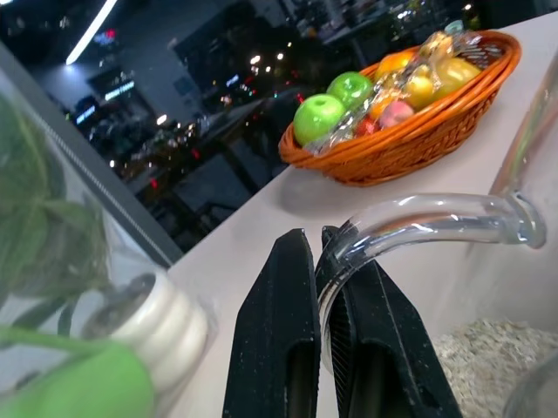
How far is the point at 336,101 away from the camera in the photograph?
427 millimetres

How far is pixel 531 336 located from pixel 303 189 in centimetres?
34.2

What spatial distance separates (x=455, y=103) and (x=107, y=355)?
0.334 meters

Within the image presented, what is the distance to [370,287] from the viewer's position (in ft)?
0.224

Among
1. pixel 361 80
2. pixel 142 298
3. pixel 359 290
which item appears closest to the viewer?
pixel 359 290

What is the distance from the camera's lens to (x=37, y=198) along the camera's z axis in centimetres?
21.0

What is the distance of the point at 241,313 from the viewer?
67mm

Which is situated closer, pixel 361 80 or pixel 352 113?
pixel 352 113

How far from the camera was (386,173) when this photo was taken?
1.181 feet

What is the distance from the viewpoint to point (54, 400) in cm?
19.6

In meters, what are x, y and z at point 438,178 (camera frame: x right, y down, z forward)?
(0.152, -0.032, 0.325)

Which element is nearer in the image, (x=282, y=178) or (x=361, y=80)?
(x=361, y=80)

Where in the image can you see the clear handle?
(426, 219)

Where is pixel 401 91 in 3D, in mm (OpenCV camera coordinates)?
(114, -113, 319)

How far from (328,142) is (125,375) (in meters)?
0.256

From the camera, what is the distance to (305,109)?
425 millimetres

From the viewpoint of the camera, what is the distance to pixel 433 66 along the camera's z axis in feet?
1.025

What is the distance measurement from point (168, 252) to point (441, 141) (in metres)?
0.572
